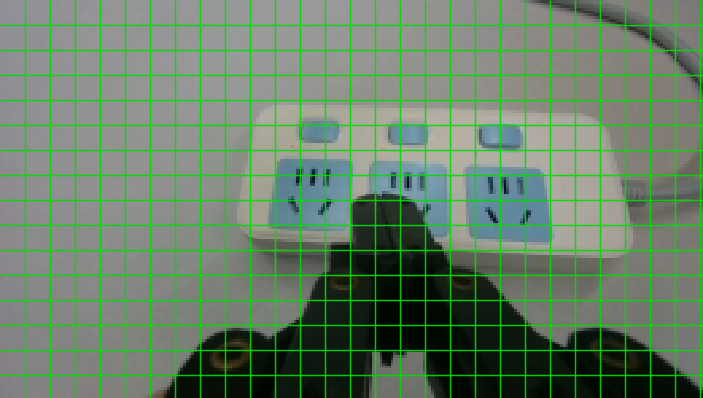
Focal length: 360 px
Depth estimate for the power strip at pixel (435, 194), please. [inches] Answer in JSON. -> {"result_in": 6.1}
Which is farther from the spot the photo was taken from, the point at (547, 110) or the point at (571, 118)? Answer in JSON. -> {"result": "point at (547, 110)"}
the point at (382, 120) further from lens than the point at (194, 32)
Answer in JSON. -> {"result": false}
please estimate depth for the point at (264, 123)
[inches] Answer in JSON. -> {"result_in": 6.9}
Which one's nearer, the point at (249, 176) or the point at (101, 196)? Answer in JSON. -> {"result": "point at (249, 176)"}
